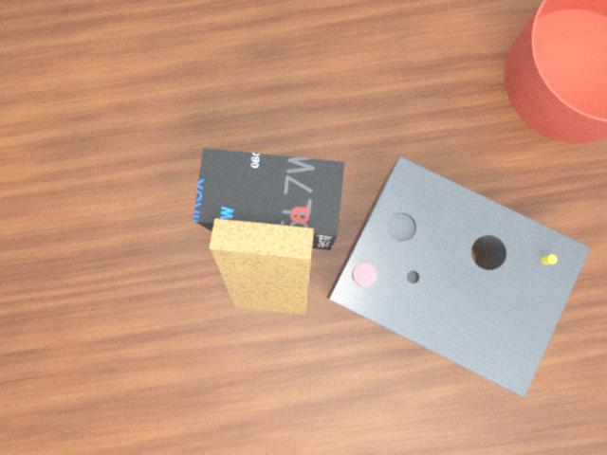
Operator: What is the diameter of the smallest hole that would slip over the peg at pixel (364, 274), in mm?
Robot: About 13 mm
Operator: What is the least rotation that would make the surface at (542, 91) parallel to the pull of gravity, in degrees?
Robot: About 0 degrees
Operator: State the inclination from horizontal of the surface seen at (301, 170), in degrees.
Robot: About 0 degrees
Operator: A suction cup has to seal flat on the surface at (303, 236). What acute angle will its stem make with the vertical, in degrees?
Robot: About 17 degrees
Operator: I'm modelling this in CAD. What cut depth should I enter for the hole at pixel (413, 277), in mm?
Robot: About 10 mm
